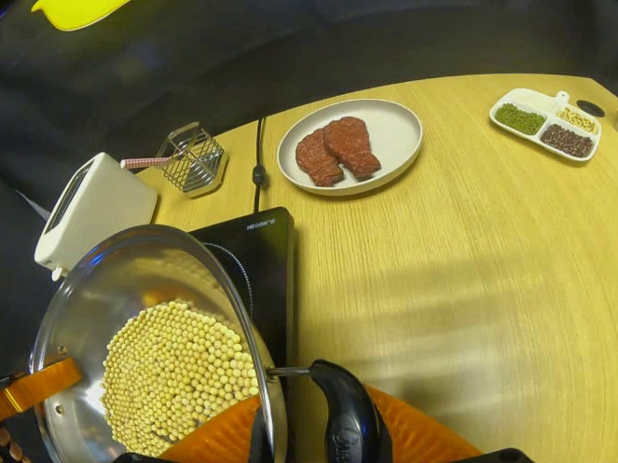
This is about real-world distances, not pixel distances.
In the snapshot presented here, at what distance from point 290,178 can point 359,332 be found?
23.2 centimetres

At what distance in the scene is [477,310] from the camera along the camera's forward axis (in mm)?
233

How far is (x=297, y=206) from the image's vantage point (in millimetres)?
395

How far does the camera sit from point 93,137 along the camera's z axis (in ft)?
1.651

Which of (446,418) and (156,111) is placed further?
(156,111)

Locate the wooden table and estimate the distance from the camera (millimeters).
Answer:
[512,279], 235 millimeters

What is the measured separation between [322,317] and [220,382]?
14.4 centimetres

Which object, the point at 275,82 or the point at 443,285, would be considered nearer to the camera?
the point at 443,285

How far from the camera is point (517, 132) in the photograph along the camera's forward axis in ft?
1.017

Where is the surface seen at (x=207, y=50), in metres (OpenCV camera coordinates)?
(-0.192, -0.397, 0.449)

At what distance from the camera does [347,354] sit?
0.847ft

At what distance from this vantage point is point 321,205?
14.98 inches

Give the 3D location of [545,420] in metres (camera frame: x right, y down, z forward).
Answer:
(0.202, 0.172, 0.142)

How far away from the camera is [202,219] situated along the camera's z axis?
0.452 metres

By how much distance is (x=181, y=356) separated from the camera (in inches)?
7.57

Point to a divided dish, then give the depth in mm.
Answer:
[544, 124], 300 mm

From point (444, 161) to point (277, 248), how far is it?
0.244 m

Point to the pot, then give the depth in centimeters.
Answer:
(130, 298), 22.7 centimeters

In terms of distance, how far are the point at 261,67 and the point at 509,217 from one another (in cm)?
50.0

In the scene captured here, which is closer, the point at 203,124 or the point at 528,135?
the point at 528,135
